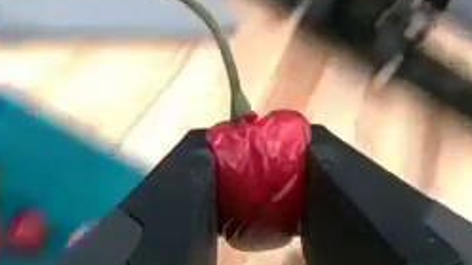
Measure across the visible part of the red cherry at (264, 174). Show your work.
Real size ≈ 2.1 cm
Endpoints: (256, 115), (274, 246)
Size in the image = √((274 − 256)² + (246 − 115)²) = 132 px
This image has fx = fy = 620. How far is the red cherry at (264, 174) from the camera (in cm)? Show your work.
Distance = focal length × real size ÷ size in the image = 620 × 2.1 ÷ 132 = 9.9 cm
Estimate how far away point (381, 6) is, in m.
0.61
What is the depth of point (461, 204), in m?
0.54
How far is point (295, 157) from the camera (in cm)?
9.7
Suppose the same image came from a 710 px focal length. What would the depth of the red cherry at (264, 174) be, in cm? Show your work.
Distance = focal length × real size ÷ size in the image = 710 × 2.1 ÷ 132 = 11.3 cm
